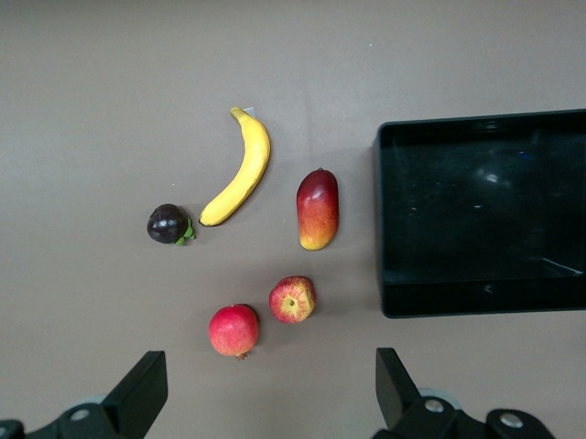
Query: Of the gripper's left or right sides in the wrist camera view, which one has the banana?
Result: left
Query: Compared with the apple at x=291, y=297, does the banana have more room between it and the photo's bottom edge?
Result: yes
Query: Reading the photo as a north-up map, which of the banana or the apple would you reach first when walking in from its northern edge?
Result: the banana
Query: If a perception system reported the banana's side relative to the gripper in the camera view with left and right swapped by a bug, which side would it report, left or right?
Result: right
